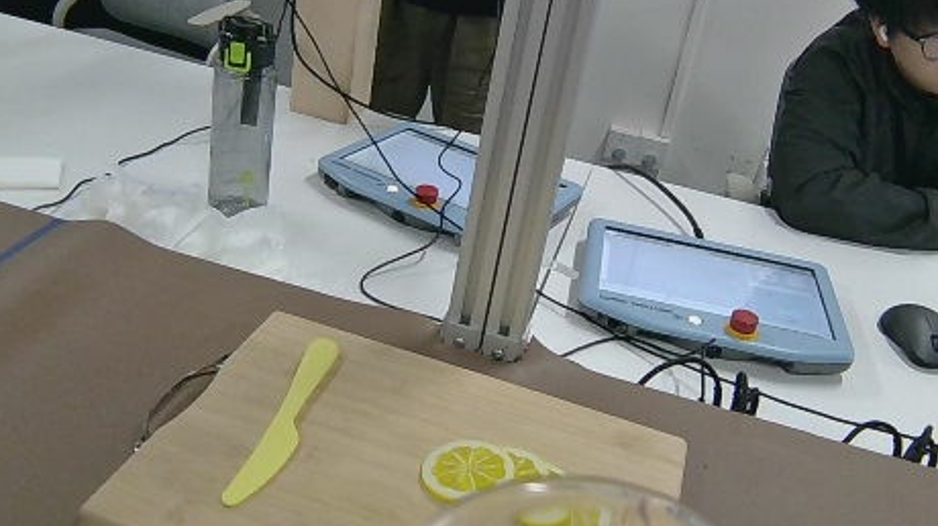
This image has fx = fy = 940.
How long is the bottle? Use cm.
22.4

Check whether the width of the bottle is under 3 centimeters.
No

